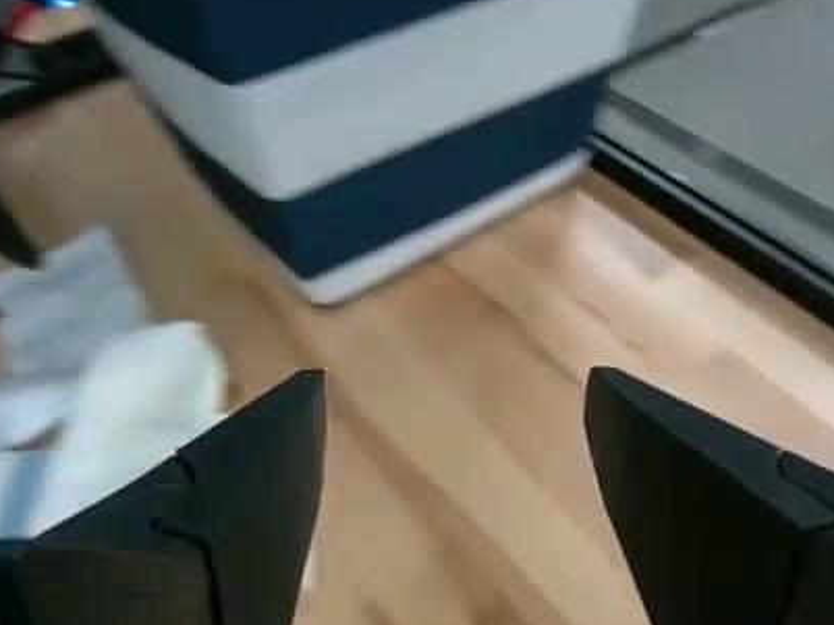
The white cloths seen at x=61, y=387 lies to the gripper's left.
From the viewpoint of this photo, the white cloths seen at x=61, y=387 is 35.0 cm away.
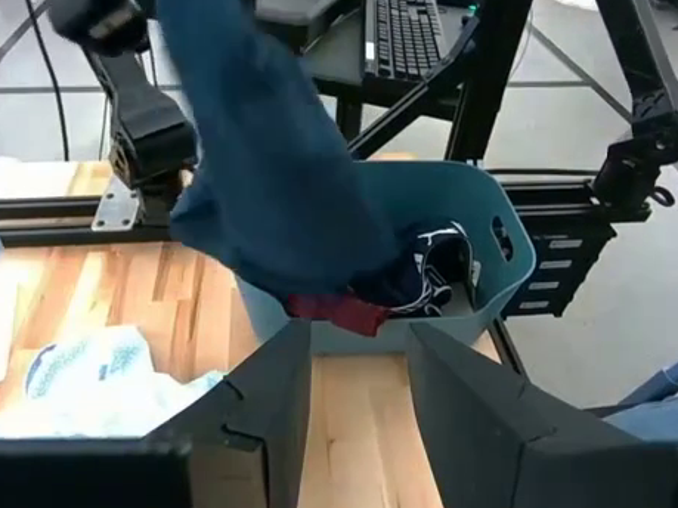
The teal basket seen at x=489, y=260 lies to the gripper's right.
From the viewpoint of this photo, the teal basket seen at x=489, y=260 is 49.5 cm away.
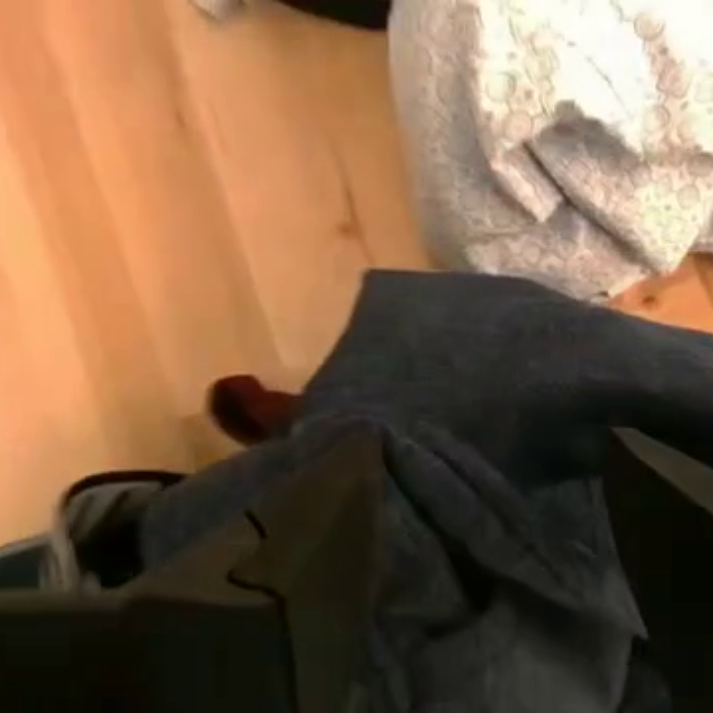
From the viewpoint of this photo, the dark teal cloth seen at x=508, y=494 is 11.2 cm away.
